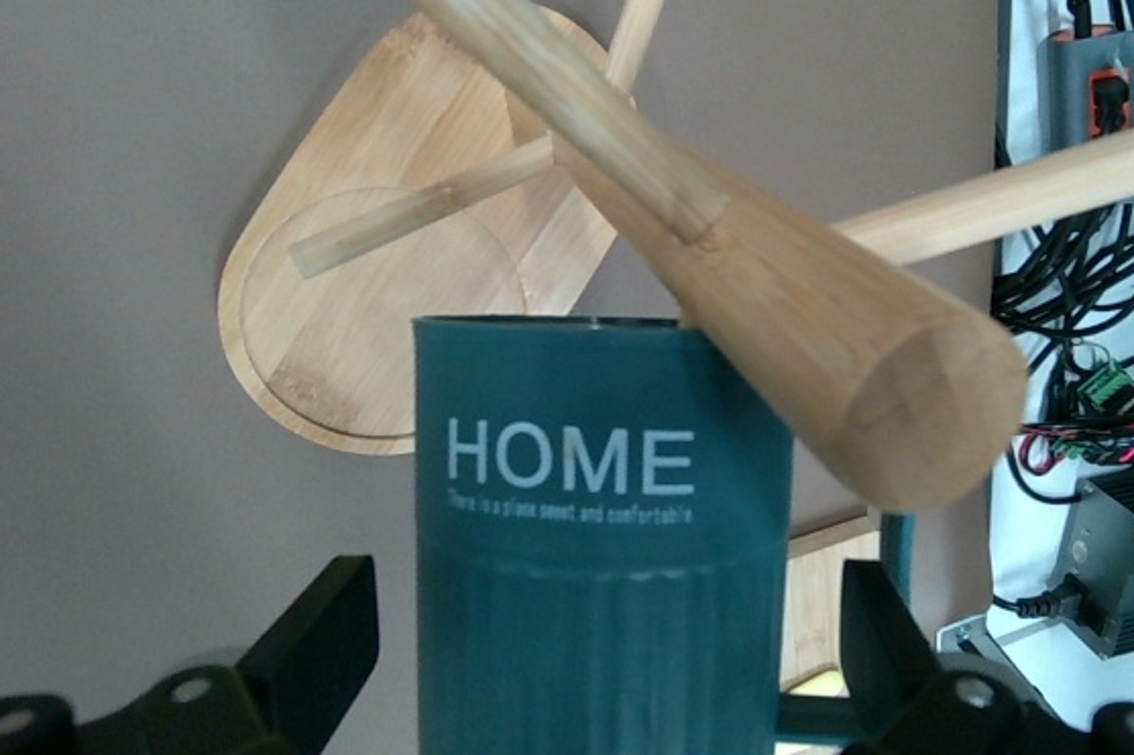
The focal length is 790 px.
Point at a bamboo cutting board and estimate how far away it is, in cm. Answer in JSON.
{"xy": [318, 349], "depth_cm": 34.7}
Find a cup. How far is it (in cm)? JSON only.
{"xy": [603, 471], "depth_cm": 12.8}
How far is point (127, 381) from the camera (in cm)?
33.5
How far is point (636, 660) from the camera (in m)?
0.132
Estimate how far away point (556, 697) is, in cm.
13.2
